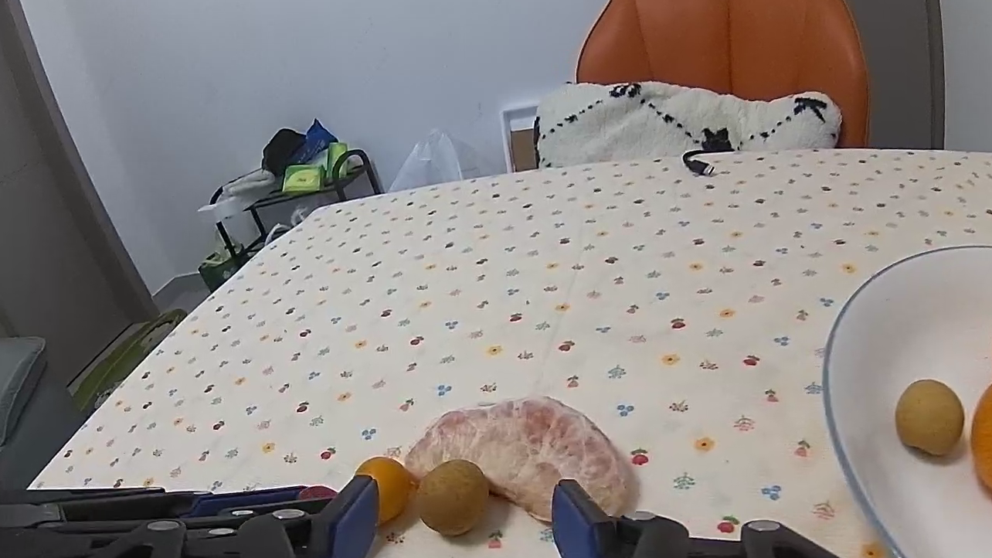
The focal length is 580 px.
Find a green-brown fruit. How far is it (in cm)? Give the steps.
Location: (449, 498)
Endpoints: (431, 528), (473, 464)
Apparent size = √((473 - 431)² + (528 - 464)²) = 77 px
True size ≈ 2.8 cm
Distance = focal length × true size / apparent size = 580 × 2.8 / 77 = 21.1 cm
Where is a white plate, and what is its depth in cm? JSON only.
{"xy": [891, 317], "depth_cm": 18.7}
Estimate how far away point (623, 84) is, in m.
0.789
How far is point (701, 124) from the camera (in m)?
0.722
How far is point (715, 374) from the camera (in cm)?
23.6
